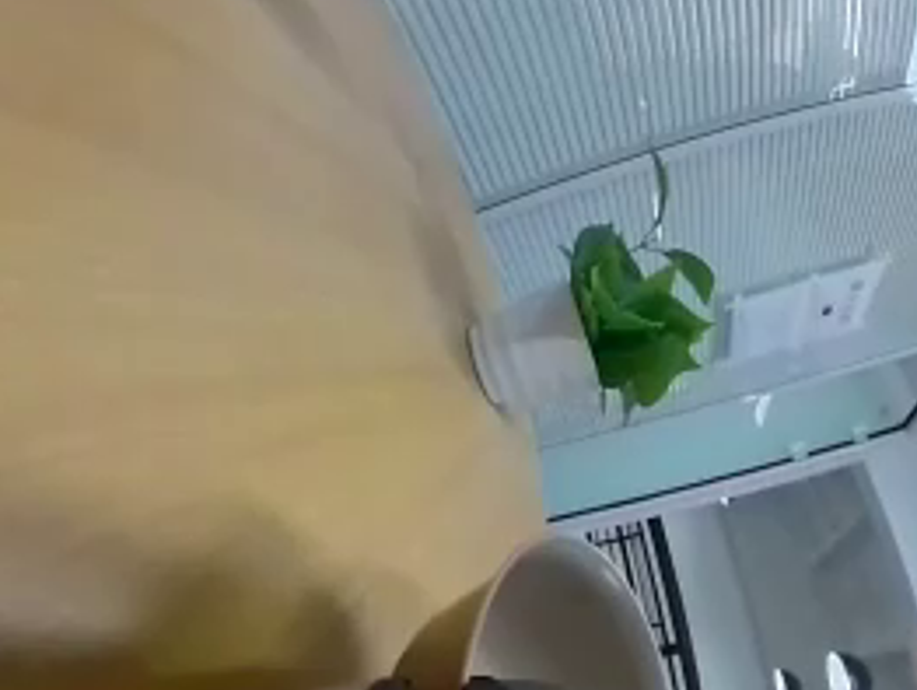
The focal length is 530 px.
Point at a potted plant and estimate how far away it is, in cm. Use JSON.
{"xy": [635, 320], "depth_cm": 38.5}
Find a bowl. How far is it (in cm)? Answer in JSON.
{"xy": [561, 618], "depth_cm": 15.3}
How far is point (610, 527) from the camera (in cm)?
263.8
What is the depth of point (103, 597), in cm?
9.8
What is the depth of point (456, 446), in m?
0.345
